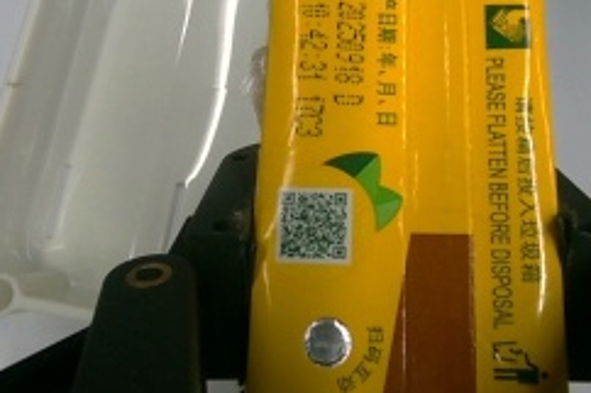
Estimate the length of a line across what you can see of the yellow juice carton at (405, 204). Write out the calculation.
Real size ≈ 4.3 cm
Edges: (257, 203), (555, 207)
Size in pixels = √((555 - 257)² + (207 - 203)²) = 298 px
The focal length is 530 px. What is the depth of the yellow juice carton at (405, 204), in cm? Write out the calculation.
Depth = focal length × real size / size in pixels = 530 × 4.3 / 298 = 7.6 cm
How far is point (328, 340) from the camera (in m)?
0.072
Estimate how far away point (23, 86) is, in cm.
22.6
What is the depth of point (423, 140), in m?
0.078
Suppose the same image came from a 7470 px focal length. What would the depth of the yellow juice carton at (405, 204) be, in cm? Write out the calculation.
Depth = focal length × real size / size in pixels = 7470 × 4.3 / 298 = 107.8 cm
